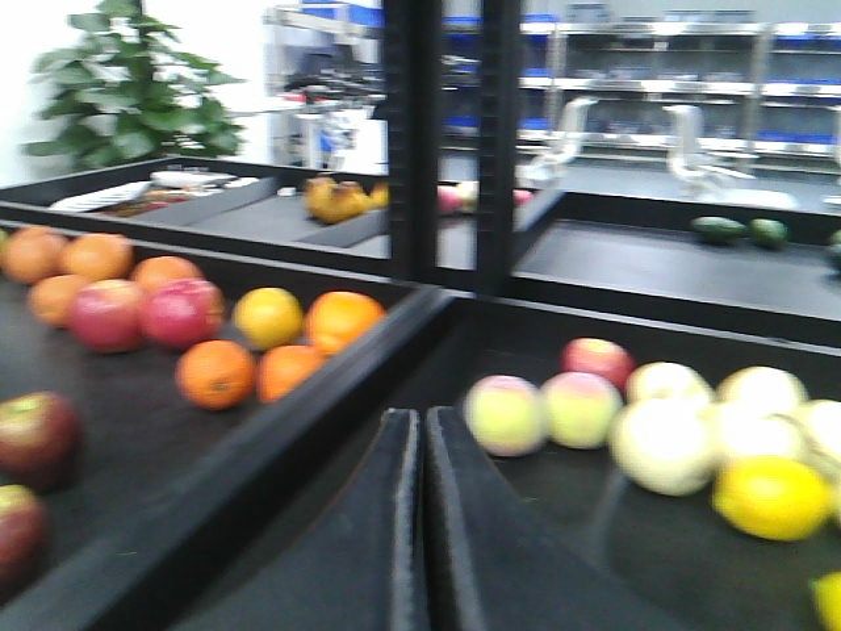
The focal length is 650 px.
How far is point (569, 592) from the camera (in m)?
0.064
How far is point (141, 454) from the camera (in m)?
0.630
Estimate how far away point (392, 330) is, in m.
0.764
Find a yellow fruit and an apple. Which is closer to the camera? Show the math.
Yellow fruit: at (775, 498), depth ≈ 51.2 cm
Apple: at (181, 314), depth ≈ 81.0 cm
Compare the depths: 51.2 < 81.0
Closer: yellow fruit
